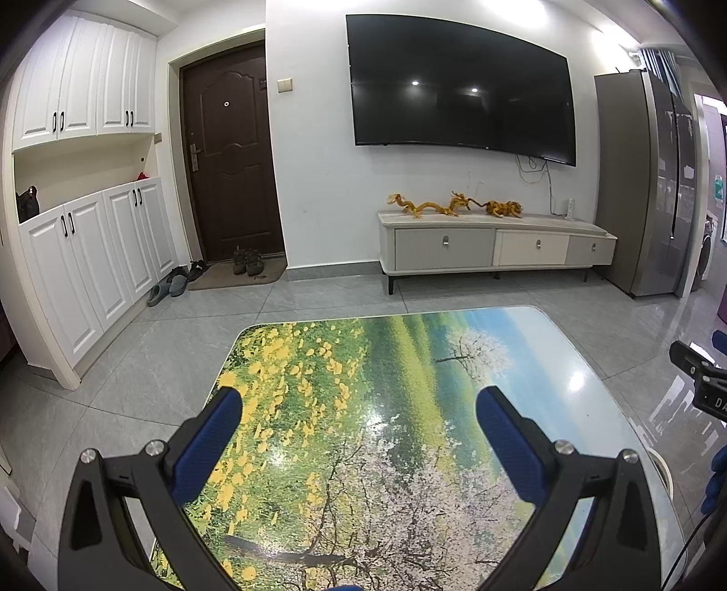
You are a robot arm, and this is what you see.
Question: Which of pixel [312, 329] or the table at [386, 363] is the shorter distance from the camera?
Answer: table at [386, 363]

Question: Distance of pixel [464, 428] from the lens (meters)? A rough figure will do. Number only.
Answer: 0.28

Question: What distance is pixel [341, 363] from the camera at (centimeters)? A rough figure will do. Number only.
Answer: 40

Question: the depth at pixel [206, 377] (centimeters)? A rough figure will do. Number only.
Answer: 104

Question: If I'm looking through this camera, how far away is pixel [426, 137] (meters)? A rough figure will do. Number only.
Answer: 1.34

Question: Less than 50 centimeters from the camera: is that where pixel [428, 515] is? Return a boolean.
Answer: true

